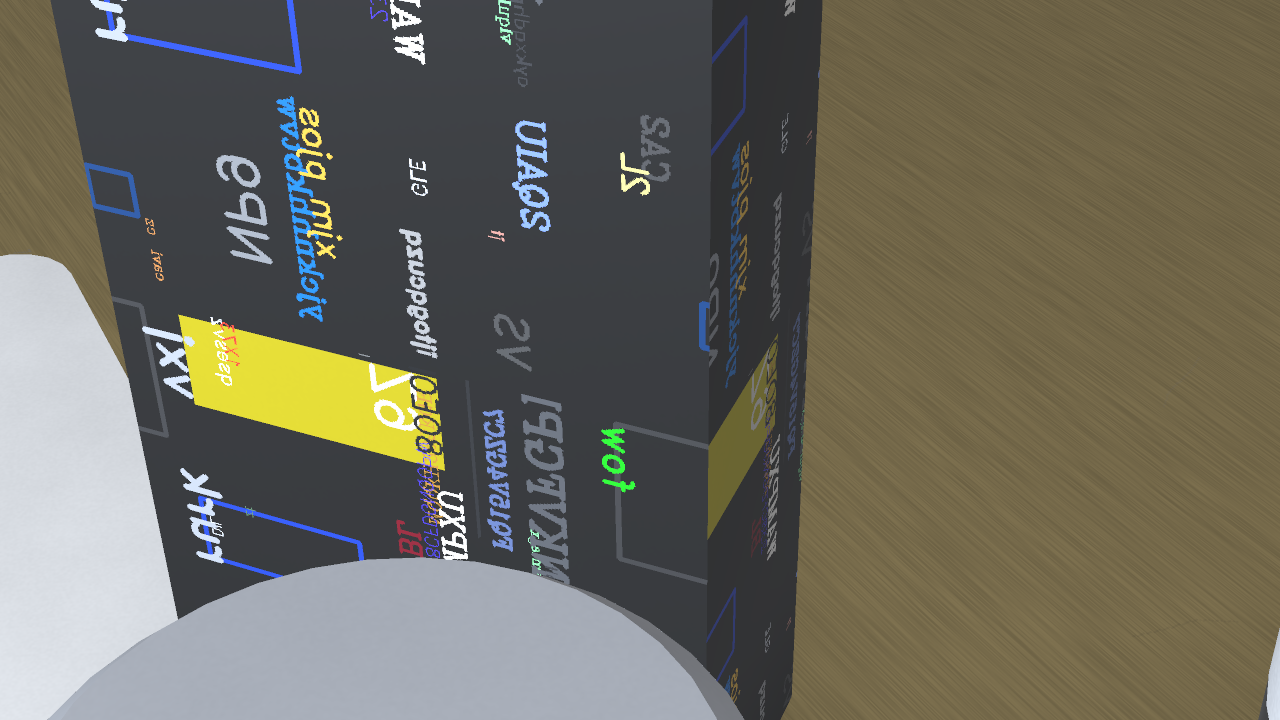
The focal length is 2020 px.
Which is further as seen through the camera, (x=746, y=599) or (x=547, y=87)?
(x=746, y=599)

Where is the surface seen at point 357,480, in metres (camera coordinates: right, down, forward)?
(-0.041, 0.018, 0.293)

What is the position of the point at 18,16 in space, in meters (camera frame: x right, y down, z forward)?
(-0.171, -0.095, 0.555)

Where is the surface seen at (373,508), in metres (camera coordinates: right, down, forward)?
(-0.039, 0.022, 0.295)

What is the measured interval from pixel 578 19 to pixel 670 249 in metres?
0.031

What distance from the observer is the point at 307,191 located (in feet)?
0.867

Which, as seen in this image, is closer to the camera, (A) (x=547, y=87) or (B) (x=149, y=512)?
(A) (x=547, y=87)

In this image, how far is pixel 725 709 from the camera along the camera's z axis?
0.641 feet

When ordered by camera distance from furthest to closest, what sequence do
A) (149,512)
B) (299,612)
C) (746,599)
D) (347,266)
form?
1. (149,512)
2. (746,599)
3. (347,266)
4. (299,612)

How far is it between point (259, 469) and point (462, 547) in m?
0.034

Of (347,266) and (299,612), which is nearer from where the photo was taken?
(299,612)

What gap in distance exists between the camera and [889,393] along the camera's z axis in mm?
413

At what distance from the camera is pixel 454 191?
0.835 ft

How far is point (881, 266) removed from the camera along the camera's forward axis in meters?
0.451

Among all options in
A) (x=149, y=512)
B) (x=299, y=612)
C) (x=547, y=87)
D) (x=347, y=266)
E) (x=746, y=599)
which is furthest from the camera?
(x=149, y=512)

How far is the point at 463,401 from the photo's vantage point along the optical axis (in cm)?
27.5

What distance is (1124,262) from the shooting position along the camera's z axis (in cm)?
45.1

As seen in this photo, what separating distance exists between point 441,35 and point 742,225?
4.5 centimetres

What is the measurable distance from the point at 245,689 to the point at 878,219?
29.3cm

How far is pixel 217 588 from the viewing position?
12.62 inches

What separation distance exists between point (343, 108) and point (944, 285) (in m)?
0.218

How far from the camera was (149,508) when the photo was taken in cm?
38.7

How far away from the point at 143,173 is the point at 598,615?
108mm
